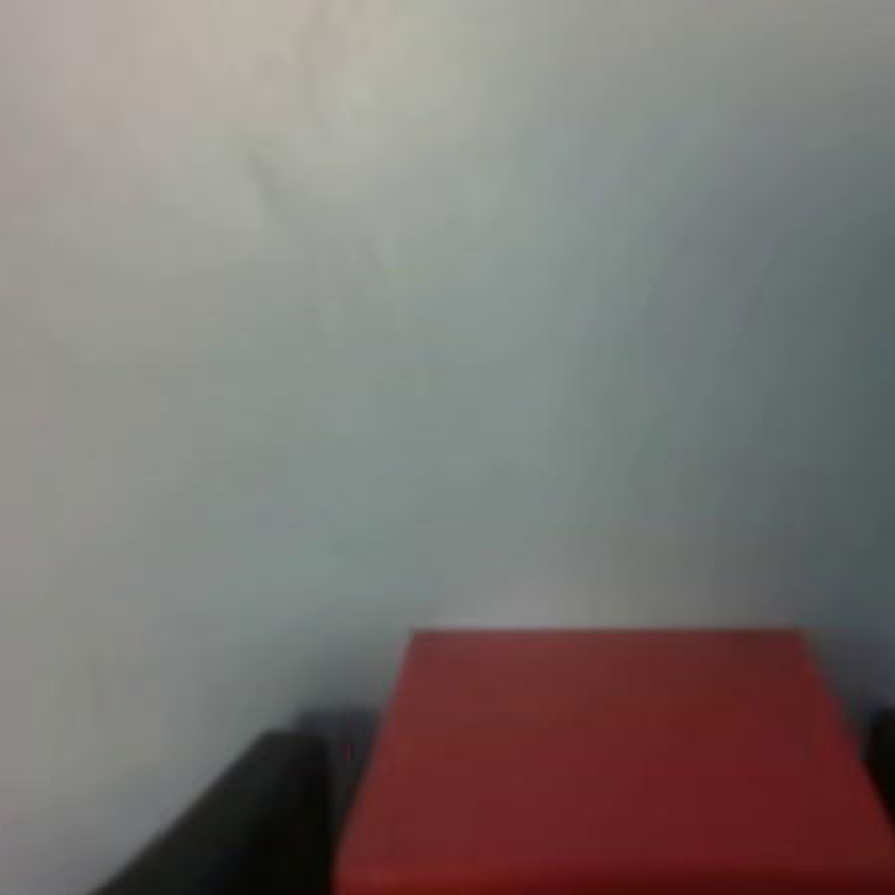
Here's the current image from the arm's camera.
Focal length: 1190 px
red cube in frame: yes
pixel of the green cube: not visible
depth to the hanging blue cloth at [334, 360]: hanging blue cloth not visible
